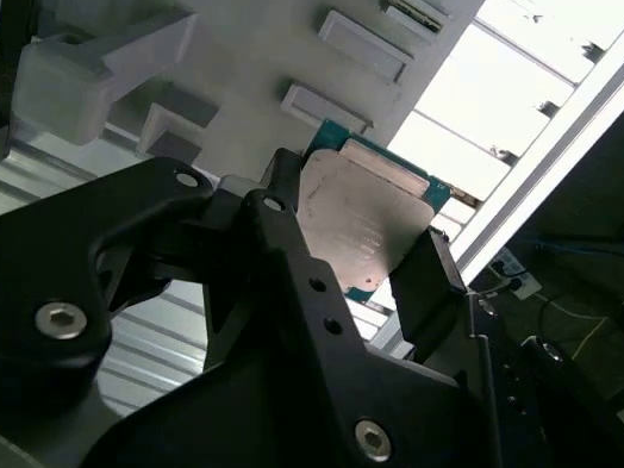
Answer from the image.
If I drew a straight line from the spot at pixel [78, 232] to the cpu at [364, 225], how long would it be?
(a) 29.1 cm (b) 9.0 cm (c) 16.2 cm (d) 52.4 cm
(b)

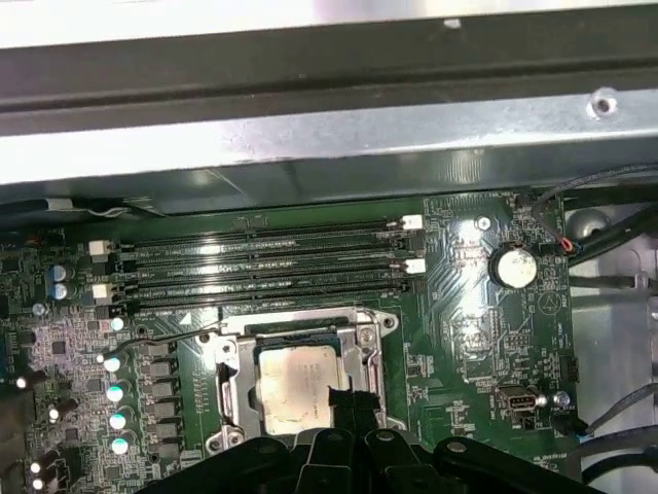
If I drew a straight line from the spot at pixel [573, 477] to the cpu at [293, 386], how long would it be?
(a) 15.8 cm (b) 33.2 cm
(a)

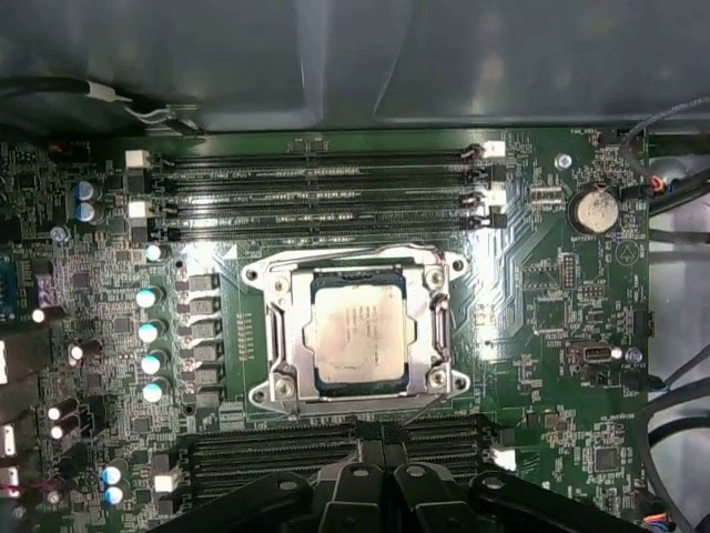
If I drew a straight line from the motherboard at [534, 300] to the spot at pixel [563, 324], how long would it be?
1.9 cm.

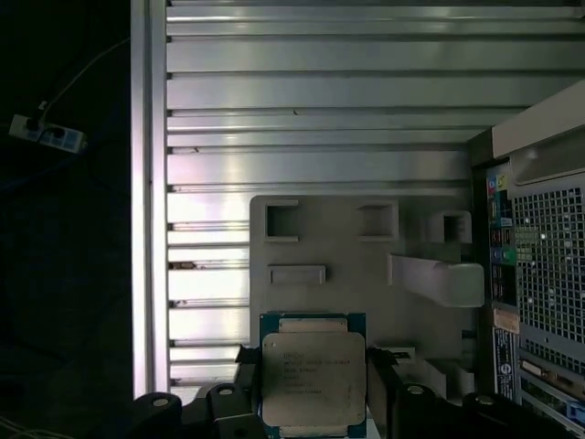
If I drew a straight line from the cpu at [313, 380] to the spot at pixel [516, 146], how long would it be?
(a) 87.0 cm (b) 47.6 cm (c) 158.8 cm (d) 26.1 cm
(d)

